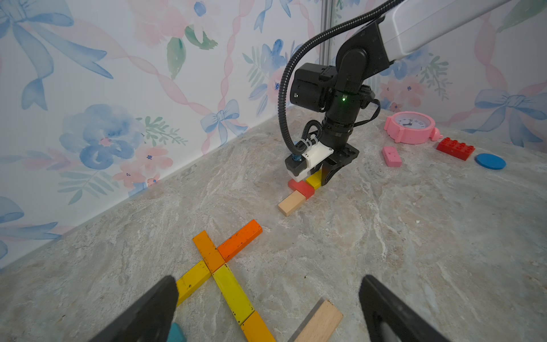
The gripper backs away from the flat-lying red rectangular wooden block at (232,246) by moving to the right.
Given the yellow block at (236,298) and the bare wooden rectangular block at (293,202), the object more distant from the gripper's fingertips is the bare wooden rectangular block.
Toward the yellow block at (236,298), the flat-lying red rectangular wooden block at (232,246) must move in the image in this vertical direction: down.
